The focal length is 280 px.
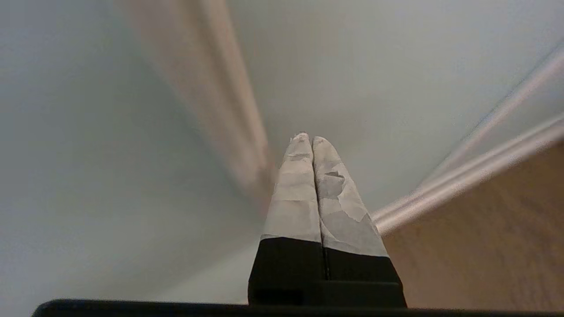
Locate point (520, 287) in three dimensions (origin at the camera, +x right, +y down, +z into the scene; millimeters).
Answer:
(649, 344, 767)

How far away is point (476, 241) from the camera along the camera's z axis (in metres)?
0.832

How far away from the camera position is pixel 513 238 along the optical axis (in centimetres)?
82.8

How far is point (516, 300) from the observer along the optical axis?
29.67 inches

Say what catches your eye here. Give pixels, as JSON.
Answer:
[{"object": "door panel", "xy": [352, 66]}]

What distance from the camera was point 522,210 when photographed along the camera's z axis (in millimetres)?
861

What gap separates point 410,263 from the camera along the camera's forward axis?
0.829 m

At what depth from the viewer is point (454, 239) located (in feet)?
2.766

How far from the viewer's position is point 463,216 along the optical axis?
2.872 feet

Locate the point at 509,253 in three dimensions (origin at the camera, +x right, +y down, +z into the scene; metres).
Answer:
(0.654, 0.266, 0.809)

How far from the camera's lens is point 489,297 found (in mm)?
761
